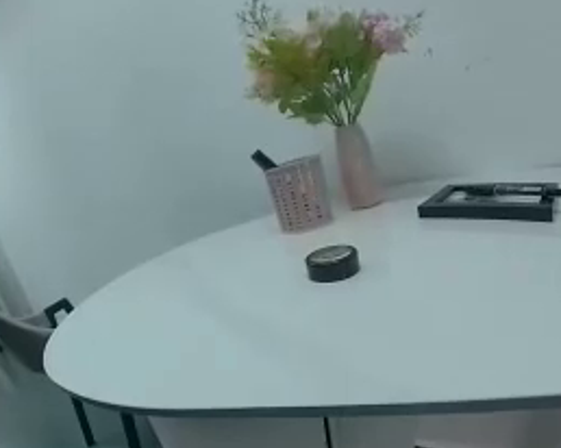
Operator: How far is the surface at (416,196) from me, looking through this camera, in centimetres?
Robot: Estimated at 55.3 cm.
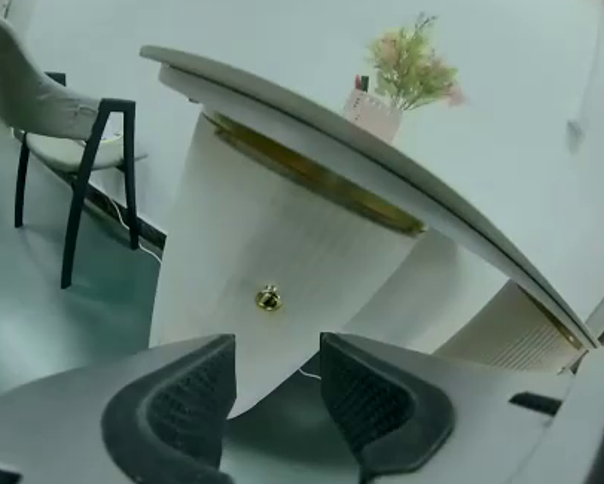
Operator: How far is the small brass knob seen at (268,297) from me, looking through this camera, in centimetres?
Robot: Estimated at 23.5 cm.
